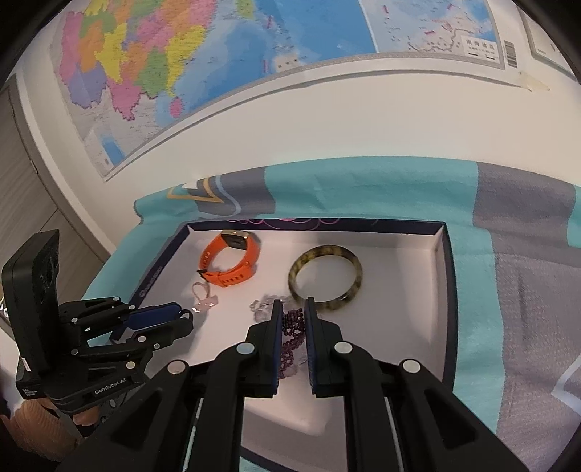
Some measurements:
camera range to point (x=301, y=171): 25 centimetres.
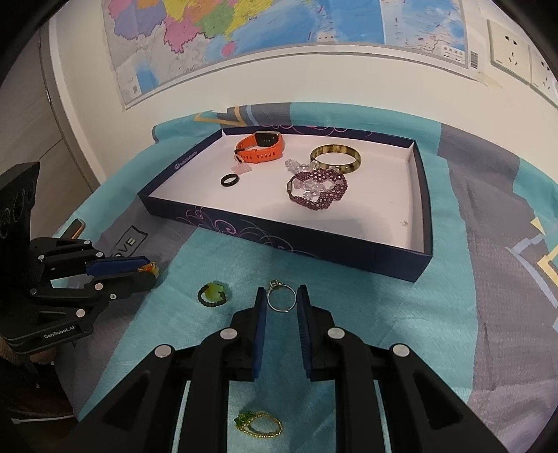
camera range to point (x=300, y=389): 10 centimetres.
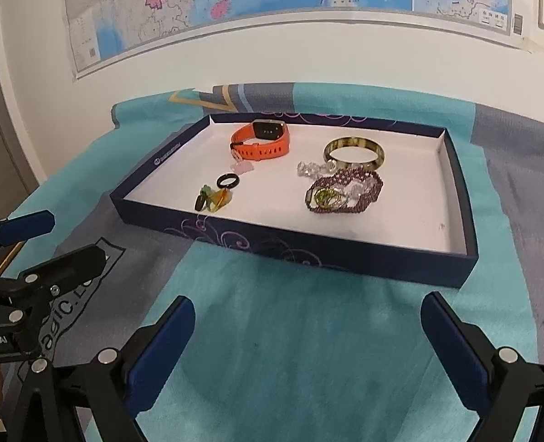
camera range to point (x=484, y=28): 21 centimetres.
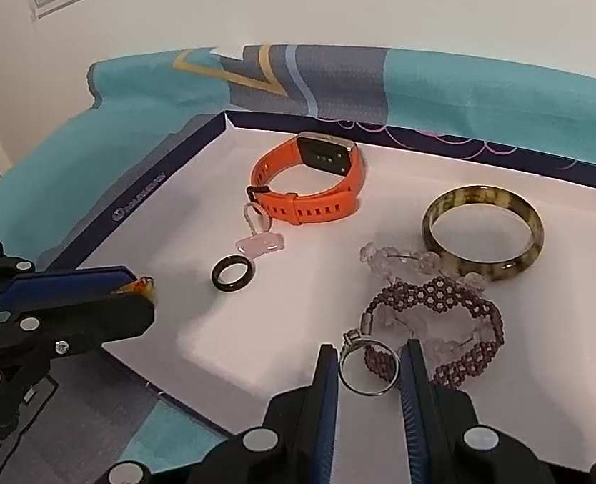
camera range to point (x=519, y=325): 17 centimetres.
